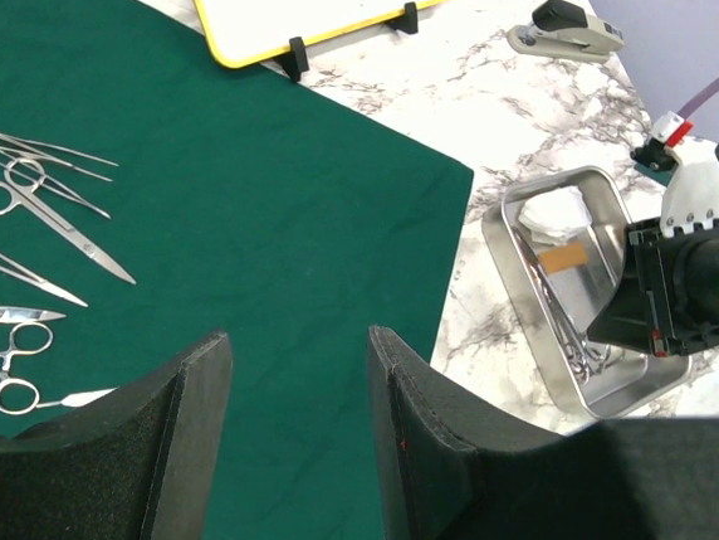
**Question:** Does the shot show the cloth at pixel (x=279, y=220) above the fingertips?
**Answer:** Yes.

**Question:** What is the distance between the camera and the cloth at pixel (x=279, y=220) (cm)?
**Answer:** Approximately 44.1 centimetres.

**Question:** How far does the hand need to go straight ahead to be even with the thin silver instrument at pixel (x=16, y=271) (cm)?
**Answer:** Approximately 15.9 centimetres.

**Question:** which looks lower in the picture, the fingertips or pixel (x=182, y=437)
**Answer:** Pixel (x=182, y=437).

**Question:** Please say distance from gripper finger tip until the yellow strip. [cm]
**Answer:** Approximately 38.1 centimetres.

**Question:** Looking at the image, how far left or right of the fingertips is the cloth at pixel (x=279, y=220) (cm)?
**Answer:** Left by 2.8 centimetres.

